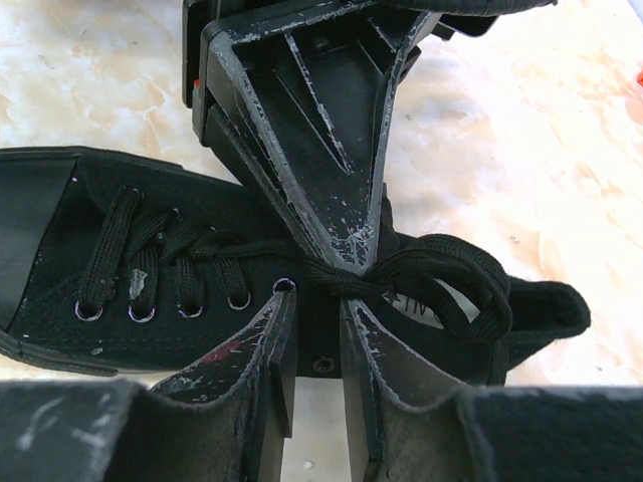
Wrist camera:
does the point at (56, 81) sit further than 30cm away from the lens
Answer:
no
Would the point at (479, 157) be farther from the viewpoint than the point at (359, 224)?
Answer:
yes
The point at (8, 85) or the point at (580, 456): which one is farther away from the camera?
Answer:
the point at (8, 85)
What's the depth of the point at (202, 320) in this frame? Roughly is fine.
Answer:
approx. 15cm
Give the depth of the point at (433, 256) relative to the camera. Roughly is fine.
Answer:
approx. 15cm
